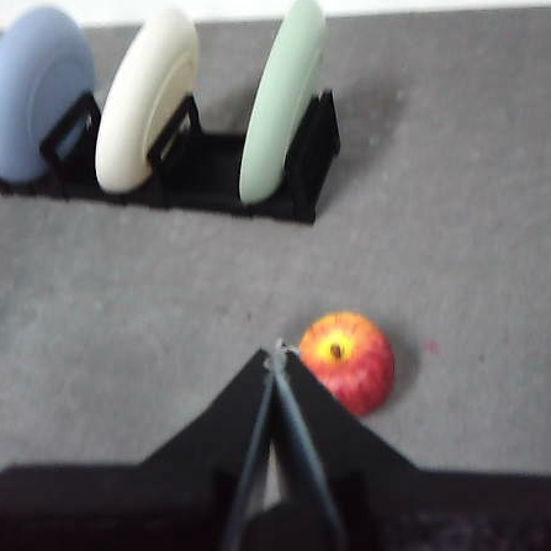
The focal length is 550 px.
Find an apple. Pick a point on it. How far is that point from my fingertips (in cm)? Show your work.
Where the fingertips would meet: at (280, 360), depth ≈ 13.4 cm
Apple: at (343, 346), depth ≈ 39.1 cm
Ahead = object depth - fingertip depth = 39.1 - 13.4 = 25.7 cm
Right of the fingertips ≈ 4.4 cm
Down from the fingertips ≈ 4.0 cm
Straight-line distance = √(ahead² + right² + down²) = √(25.7² + 4.4² + 4.0²) = 26.4 cm
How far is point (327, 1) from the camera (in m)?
0.793
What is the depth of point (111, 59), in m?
0.847
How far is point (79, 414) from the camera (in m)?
0.466
